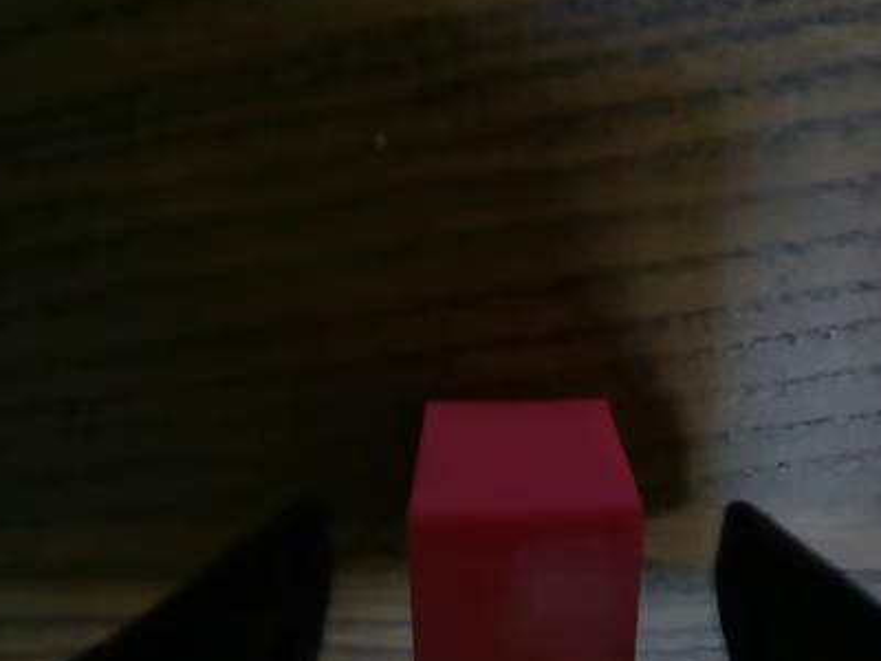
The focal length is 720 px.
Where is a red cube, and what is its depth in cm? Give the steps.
Location: (525, 518)
Edges: (410, 537), (642, 537)
Size in pixels = 642 - 410 = 232 px
Real size ≈ 2.5 cm
Distance from the camera = focal length × real size / size in pixels = 720 × 2.5 / 232 = 7.8 cm
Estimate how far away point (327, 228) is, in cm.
9.6
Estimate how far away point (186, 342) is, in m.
0.10
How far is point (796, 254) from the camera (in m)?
0.10
